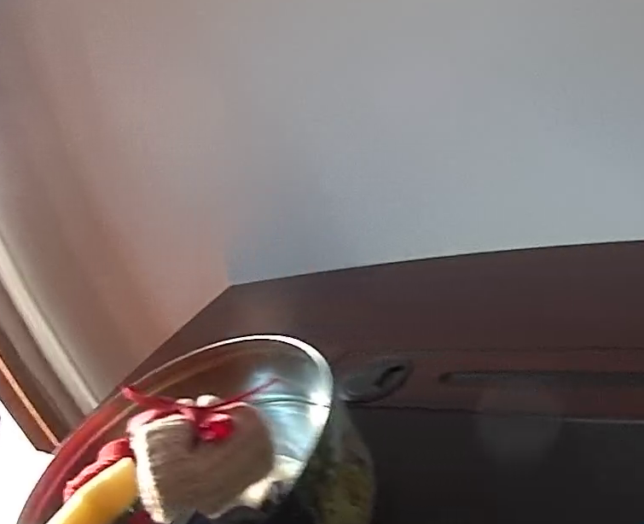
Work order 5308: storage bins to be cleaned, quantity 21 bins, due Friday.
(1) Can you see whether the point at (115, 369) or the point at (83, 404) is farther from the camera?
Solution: The point at (83, 404)
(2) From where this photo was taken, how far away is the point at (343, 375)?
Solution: 42.8 cm
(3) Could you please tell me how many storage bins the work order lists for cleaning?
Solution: The work order lists 21 bins for cleaning.
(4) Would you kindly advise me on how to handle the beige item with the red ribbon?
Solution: Grip its soft body gently and avoid pulling on the thin red ribbon.
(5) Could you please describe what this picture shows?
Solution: A shiny, round-rimmed container holding a beige item with a red ribbon, a yellow object and something red sits by a dark brown surface, with a pale wall behind.
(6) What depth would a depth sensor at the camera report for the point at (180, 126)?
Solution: 72.3 cm
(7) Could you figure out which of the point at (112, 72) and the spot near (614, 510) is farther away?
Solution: The point at (112, 72)
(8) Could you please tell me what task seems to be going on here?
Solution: Possibly picking or placing items in a container
